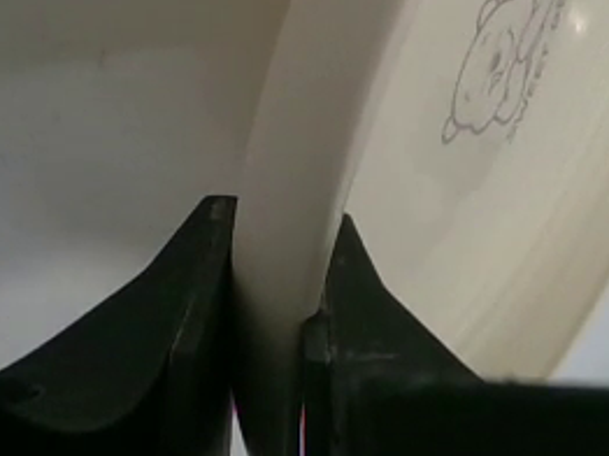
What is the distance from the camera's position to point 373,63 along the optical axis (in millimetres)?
105

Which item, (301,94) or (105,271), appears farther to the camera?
(105,271)

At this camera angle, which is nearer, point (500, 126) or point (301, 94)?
point (301, 94)

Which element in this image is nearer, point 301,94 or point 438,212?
point 301,94

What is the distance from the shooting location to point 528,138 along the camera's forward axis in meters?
0.210

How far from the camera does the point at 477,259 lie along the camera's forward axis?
0.736ft

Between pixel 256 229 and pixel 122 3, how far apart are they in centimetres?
6.2

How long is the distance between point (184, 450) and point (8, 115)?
0.087 m

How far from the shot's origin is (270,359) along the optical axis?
4.46 inches

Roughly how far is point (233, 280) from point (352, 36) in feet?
0.114

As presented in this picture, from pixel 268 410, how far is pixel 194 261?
0.021 m

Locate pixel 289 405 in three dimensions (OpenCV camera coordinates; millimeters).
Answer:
(-2, 21, 112)

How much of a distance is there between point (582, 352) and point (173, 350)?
0.299m

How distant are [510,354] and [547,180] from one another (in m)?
0.050

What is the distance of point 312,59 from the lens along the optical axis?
111mm

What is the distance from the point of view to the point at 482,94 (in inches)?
7.15

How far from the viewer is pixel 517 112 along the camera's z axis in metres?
0.199

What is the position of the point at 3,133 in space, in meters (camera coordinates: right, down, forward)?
(-0.053, -0.017, 0.159)

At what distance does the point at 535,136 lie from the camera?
0.698ft

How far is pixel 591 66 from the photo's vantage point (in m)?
0.216

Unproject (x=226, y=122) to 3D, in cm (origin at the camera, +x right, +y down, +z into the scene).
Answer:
(-1.6, -2.2, 18.6)
